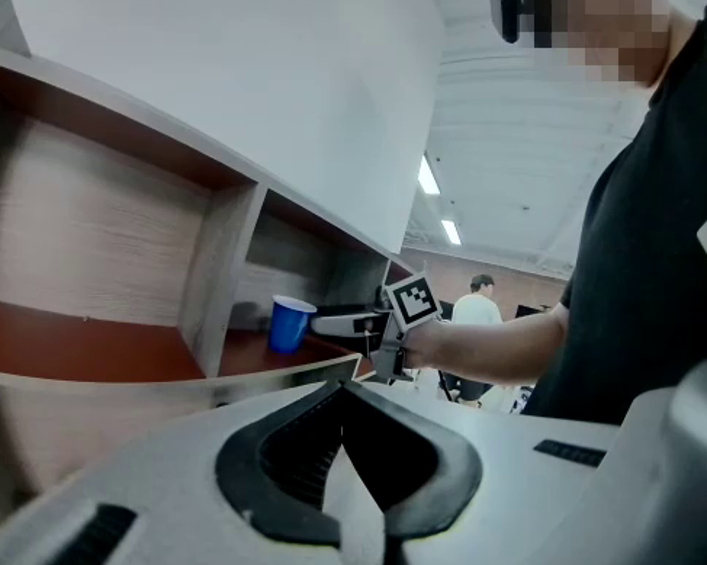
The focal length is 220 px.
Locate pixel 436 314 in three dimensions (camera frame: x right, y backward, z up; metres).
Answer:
(0.114, -0.293, -0.044)

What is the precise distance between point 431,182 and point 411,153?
67.93 inches

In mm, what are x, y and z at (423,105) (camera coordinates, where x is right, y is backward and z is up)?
(296, -730, 721)

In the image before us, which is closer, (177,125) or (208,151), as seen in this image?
(177,125)

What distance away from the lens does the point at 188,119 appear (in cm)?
19.5

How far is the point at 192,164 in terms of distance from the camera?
16.6 cm

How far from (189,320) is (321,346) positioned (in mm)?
241

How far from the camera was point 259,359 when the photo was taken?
0.893ft

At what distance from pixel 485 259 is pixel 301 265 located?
5122mm

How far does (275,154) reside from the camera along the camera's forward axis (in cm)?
31.6

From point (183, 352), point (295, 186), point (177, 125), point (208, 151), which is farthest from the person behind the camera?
point (295, 186)

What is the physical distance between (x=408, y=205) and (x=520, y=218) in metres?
3.382

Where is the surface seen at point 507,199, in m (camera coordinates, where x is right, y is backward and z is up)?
(2.187, -2.656, 1.147)

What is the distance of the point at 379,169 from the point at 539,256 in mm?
5051

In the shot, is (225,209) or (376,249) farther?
(376,249)

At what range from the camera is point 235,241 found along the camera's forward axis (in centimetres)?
19.1

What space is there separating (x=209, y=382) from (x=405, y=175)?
2.598 ft

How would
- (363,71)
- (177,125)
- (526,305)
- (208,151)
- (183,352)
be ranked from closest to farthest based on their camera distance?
(177,125) → (208,151) → (183,352) → (363,71) → (526,305)

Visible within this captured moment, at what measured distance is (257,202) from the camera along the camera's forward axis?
190 mm

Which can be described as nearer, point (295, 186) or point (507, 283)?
point (295, 186)

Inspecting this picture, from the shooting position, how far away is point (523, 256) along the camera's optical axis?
4145mm

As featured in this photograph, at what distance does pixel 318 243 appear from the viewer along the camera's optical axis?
1.504 ft

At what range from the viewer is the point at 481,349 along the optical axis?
0.920ft
